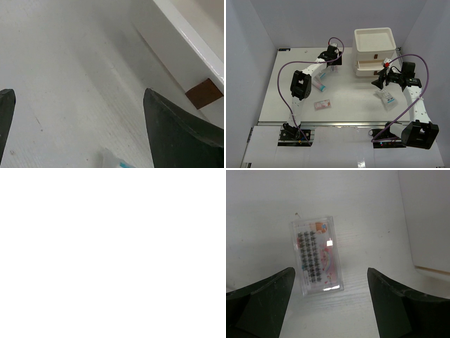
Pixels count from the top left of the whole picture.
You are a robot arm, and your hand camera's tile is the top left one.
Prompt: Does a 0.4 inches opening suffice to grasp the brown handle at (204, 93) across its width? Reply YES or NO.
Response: NO.

